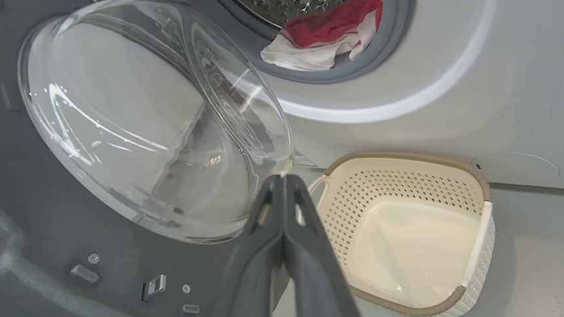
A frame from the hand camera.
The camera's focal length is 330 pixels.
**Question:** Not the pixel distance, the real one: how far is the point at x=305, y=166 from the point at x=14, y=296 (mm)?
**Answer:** 589 mm

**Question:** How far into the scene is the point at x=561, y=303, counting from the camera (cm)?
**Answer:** 38.4 cm

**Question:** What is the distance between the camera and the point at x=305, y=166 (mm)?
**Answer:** 710 mm

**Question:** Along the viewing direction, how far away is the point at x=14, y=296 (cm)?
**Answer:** 15.3 cm

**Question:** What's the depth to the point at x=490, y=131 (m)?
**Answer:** 0.384 m

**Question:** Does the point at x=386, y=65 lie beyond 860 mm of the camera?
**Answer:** no

